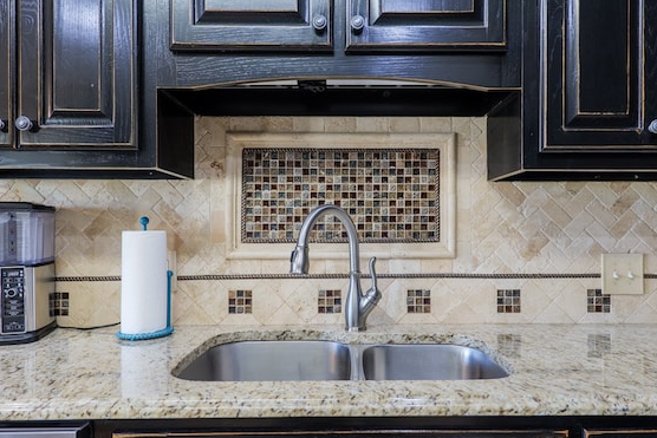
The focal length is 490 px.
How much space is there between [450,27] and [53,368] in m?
1.13

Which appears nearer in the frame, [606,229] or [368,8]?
[368,8]

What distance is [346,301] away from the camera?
53.0 inches

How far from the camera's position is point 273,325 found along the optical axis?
4.69 ft

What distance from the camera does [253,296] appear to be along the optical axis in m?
1.43

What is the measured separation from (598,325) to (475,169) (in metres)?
0.58

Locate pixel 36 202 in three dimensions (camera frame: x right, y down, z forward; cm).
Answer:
(-84, -5, 144)

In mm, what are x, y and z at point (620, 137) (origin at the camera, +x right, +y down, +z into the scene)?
(661, -184, 1083)

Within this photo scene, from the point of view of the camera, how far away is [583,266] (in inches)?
55.9

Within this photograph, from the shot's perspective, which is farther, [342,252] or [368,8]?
[342,252]

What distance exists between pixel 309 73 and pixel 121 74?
42 centimetres

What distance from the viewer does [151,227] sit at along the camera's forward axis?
4.74 ft

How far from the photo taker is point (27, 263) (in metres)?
1.26

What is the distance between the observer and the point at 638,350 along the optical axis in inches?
44.2

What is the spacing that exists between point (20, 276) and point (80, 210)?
0.26 m

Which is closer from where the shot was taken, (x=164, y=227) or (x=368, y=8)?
(x=368, y=8)

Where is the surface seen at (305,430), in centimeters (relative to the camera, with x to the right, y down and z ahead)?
(-4, 37, 86)

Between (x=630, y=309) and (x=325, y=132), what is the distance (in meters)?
1.04

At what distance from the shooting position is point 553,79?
109 centimetres

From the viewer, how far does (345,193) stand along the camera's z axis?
1428 millimetres

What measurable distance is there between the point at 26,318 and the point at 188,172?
0.54 metres
